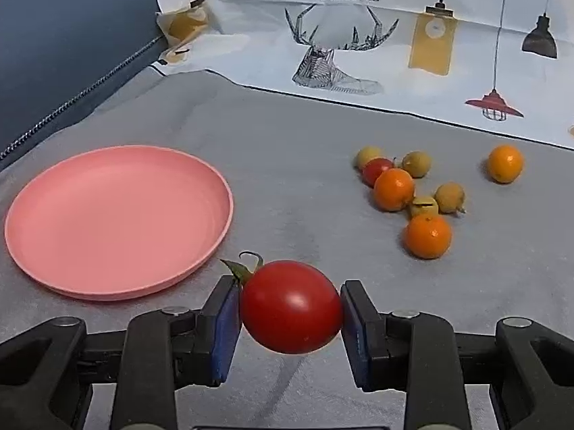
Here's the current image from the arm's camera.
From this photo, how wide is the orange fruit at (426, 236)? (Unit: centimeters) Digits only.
4.1

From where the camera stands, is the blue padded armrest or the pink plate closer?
pink plate

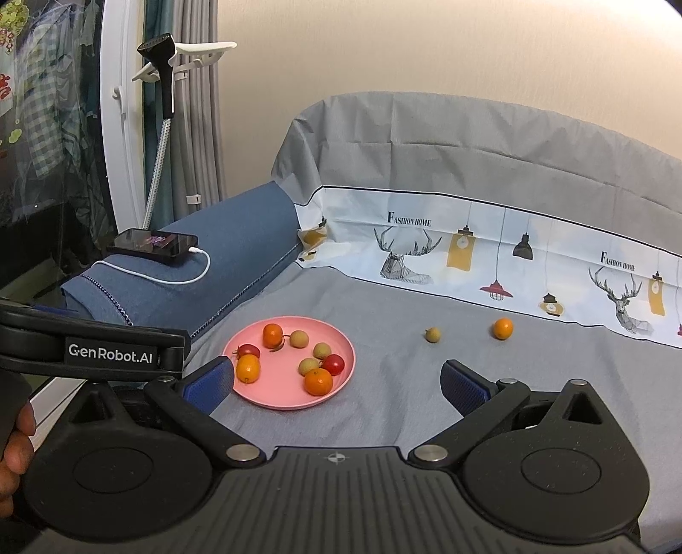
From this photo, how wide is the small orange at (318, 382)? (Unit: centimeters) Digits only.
3.9

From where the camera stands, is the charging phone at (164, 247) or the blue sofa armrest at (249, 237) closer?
charging phone

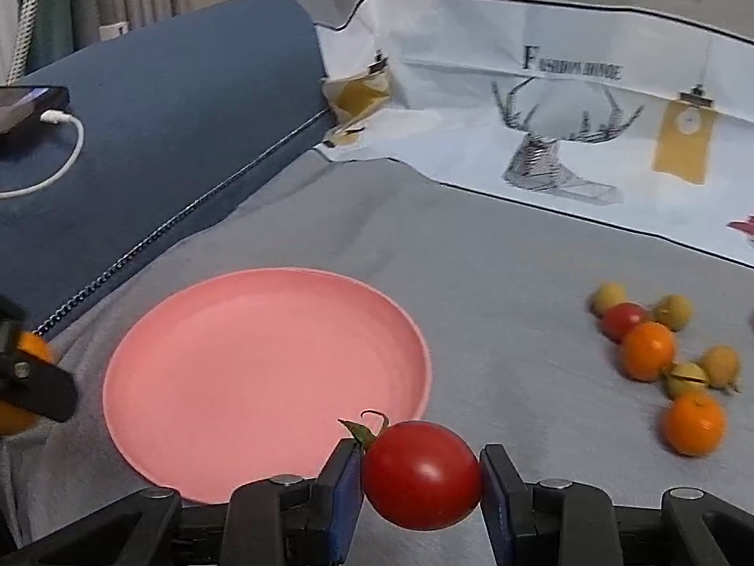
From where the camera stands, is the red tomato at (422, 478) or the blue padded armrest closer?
red tomato

